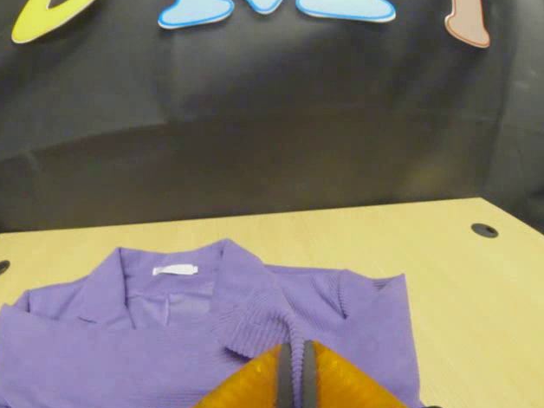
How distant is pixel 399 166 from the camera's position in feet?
1.523

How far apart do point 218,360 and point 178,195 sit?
1.126 ft

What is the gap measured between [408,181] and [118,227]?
556 mm

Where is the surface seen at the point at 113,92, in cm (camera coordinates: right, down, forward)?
(-26.6, -21.3, 37.2)

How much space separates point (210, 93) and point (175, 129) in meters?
0.084

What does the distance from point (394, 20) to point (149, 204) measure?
560 mm

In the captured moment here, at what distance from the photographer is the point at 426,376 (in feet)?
0.517

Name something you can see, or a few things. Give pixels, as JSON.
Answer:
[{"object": "sleeve", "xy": [269, 316]}]

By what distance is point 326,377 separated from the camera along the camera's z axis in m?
0.089

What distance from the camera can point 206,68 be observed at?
0.369 metres

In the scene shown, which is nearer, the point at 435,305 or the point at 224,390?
the point at 224,390

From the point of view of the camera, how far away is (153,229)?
451 mm

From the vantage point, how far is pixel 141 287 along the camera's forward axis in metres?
0.286

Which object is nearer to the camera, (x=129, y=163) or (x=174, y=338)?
(x=174, y=338)

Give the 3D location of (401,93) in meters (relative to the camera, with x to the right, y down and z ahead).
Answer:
(0.213, -0.216, 0.398)

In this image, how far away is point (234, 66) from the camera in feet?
1.217

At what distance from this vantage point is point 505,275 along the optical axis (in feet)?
0.838

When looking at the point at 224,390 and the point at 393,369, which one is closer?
the point at 224,390
